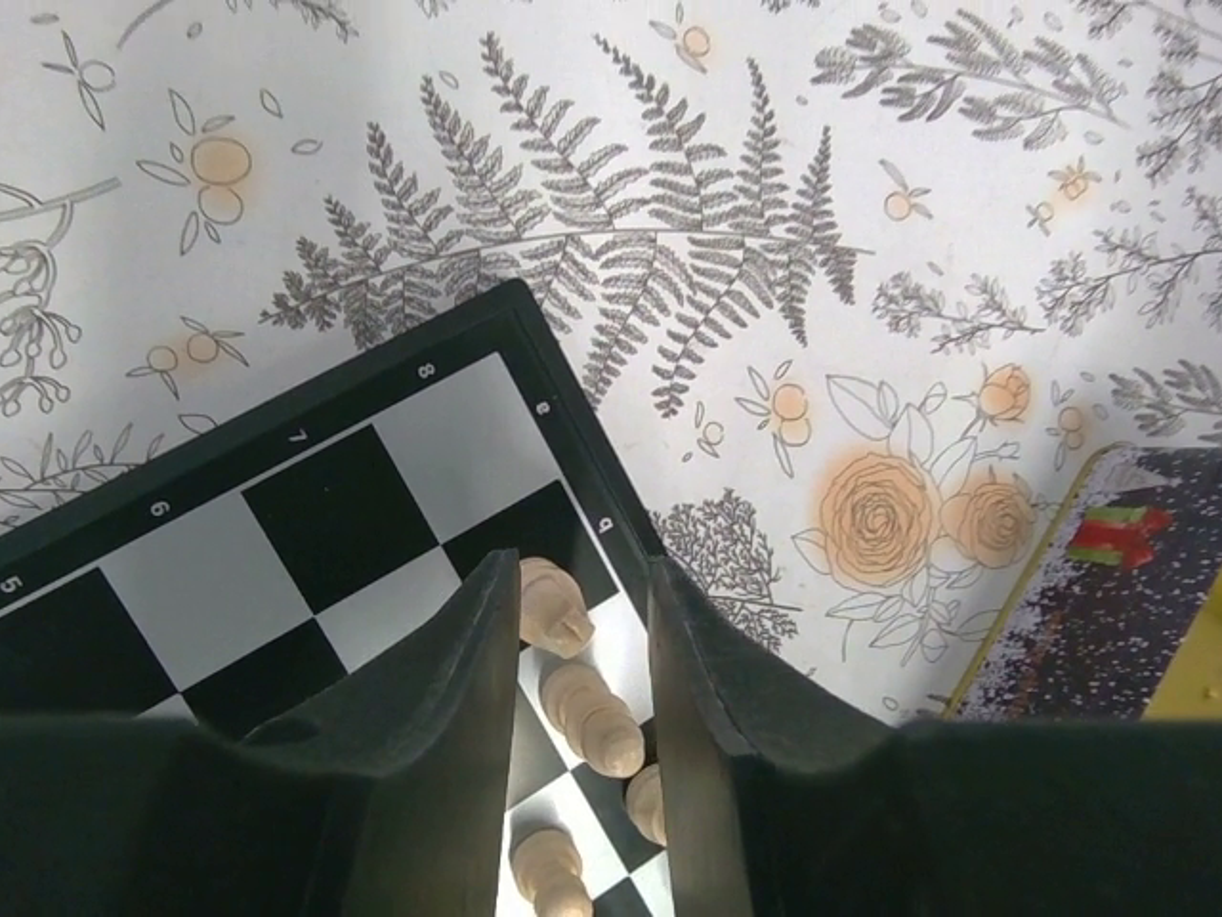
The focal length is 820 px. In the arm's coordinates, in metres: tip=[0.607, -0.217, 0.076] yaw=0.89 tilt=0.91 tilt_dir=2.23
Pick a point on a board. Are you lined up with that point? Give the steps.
Board: pixel (228, 577)
Spot straight below the gripper: (557, 558)
Error right in the picture ≈ -0.067 m
Error up in the picture ≈ -0.005 m
Picture right, in the arm's axes = (cos(yaw), sin(yaw)) = (cos(0.89), sin(0.89)) = (0.629, 0.777)
Picture up, in the arm's axes = (-sin(yaw), cos(yaw)) = (-0.777, 0.629)
Move = error right * picture right + error up * picture up = -0.067 * (0.629, 0.777) + (-0.005) * (-0.777, 0.629) = (-0.038, -0.055) m
Target = tip + move = (0.607, -0.217) + (-0.038, -0.055) = (0.569, -0.272) m
Distance to move = sqrt((-0.038)^2 + (-0.055)^2) = 0.067 m
Lined up (within 0.02 m)? 0.067 >= 0.02, so no
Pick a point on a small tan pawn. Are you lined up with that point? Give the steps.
Small tan pawn: pixel (592, 717)
Spot straight below the gripper: (557, 558)
Error right in the picture ≈ 0.005 m
Error up in the picture ≈ -0.032 m
Picture right, in the arm's axes = (cos(yaw), sin(yaw)) = (cos(0.89), sin(0.89)) = (0.629, 0.777)
Picture up, in the arm's axes = (-sin(yaw), cos(yaw)) = (-0.777, 0.629)
Move = error right * picture right + error up * picture up = 0.005 * (0.629, 0.777) + (-0.032) * (-0.777, 0.629) = (0.028, -0.016) m
Target = tip + move = (0.607, -0.217) + (0.028, -0.016) = (0.635, -0.233) m
Distance to move = sqrt(0.028^2 + (-0.016)^2) = 0.032 m
Lined up (within 0.02 m)? 0.032 >= 0.02, so no
